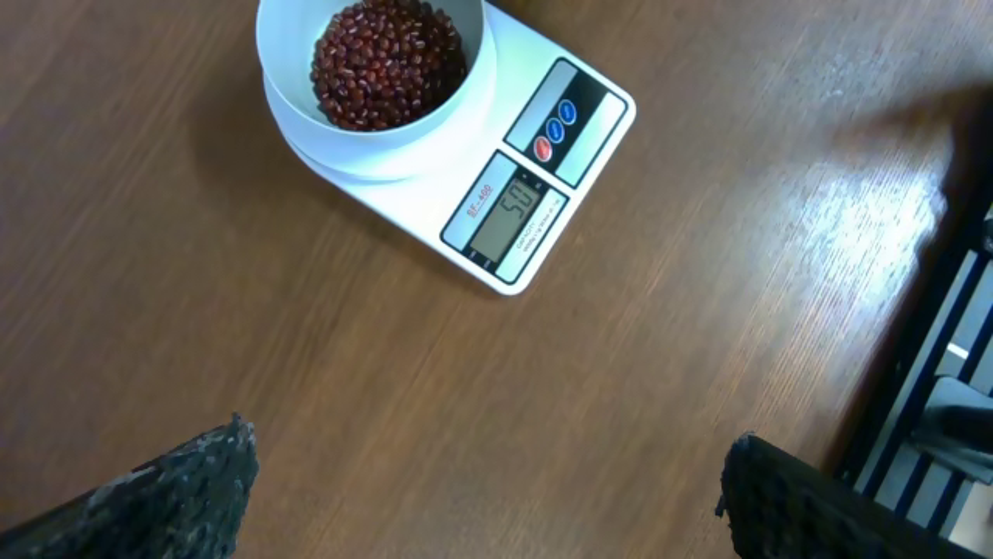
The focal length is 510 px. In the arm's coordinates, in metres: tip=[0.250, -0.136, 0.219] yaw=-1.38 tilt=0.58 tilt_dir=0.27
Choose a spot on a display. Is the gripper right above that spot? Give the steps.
Display: pixel (515, 207)
Where the gripper would land: (512, 377)
Error right in the picture ≈ 0.002 m
Error up in the picture ≈ 0.106 m
Picture right, in the arm's axes = (cos(yaw), sin(yaw)) = (cos(-1.38), sin(-1.38)) = (0.190, -0.982)
Picture up, in the arm's axes = (-sin(yaw), cos(yaw)) = (0.982, 0.190)
Move = error right × picture right + error up × picture up = 0.002 × (0.190, -0.982) + 0.106 × (0.982, 0.190) = (0.104, 0.018) m
Target = tip + move = (0.250, -0.136) + (0.104, 0.018) = (0.354, -0.118) m
Distance to move = √(0.104² + 0.018²) = 0.106 m
Lined up (within 0.02 m)? 0.106 ≥ 0.02, so no
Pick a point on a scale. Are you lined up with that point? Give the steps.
Scale: pixel (522, 152)
Where the gripper would land: (512, 377)
Error right in the picture ≈ 0.006 m
Error up in the picture ≈ 0.140 m
Picture right, in the arm's axes = (cos(yaw), sin(yaw)) = (cos(-1.38), sin(-1.38)) = (0.190, -0.982)
Picture up, in the arm's axes = (-sin(yaw), cos(yaw)) = (0.982, 0.190)
Move = error right × picture right + error up × picture up = 0.006 × (0.190, -0.982) + 0.140 × (0.982, 0.190) = (0.139, 0.021) m
Target = tip + move = (0.250, -0.136) + (0.139, 0.021) = (0.389, -0.115) m
Distance to move = √(0.139² + 0.021²) = 0.141 m
Lined up (within 0.02 m)? 0.141 ≥ 0.02, so no
